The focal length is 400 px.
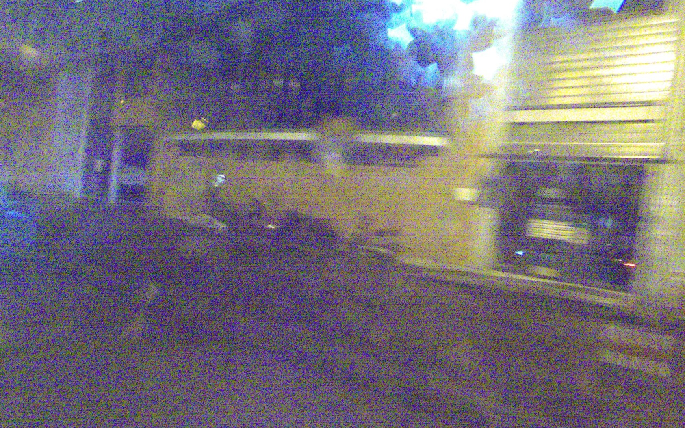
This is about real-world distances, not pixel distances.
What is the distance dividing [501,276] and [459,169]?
279 centimetres

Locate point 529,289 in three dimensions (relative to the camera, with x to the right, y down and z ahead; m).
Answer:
(3.79, 1.47, 8.12)

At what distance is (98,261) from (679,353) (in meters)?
9.27

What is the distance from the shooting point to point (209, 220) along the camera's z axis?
14126 mm

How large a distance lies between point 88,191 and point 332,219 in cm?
1699

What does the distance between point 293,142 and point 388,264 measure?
484 cm

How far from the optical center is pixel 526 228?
1134cm

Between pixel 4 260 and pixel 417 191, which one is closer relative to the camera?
pixel 4 260

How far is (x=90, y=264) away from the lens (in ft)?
23.1

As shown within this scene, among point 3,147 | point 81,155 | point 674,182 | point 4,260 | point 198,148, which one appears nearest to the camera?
point 4,260

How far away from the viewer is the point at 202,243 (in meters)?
10.8

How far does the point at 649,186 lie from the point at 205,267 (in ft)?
30.6

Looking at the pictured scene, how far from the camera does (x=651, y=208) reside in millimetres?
8264

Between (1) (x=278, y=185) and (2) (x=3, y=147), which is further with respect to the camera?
(2) (x=3, y=147)

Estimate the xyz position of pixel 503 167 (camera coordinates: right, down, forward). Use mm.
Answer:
(3886, -1082, 9667)

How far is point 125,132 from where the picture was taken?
795 inches

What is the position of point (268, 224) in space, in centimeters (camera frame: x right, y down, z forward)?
(-240, 33, 1306)

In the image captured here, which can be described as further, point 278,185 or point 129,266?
point 278,185

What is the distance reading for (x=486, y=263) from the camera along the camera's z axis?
32.6ft

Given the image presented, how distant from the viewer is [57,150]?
24.0 metres

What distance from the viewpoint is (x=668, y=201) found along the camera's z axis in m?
7.97

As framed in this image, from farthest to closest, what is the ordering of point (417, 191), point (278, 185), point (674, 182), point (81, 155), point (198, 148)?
point (81, 155) > point (198, 148) > point (278, 185) > point (417, 191) > point (674, 182)

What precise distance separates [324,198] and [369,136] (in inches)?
102
